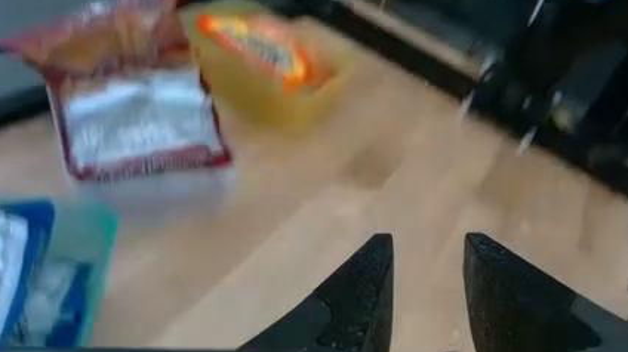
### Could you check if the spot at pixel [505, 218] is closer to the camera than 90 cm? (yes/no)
yes

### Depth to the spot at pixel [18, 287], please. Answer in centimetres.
28.8 cm

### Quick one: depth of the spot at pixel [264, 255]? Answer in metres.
0.425 m

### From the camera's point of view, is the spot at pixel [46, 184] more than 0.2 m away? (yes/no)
yes

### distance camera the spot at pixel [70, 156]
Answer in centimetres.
37.3 cm

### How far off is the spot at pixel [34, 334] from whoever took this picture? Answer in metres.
0.302 m

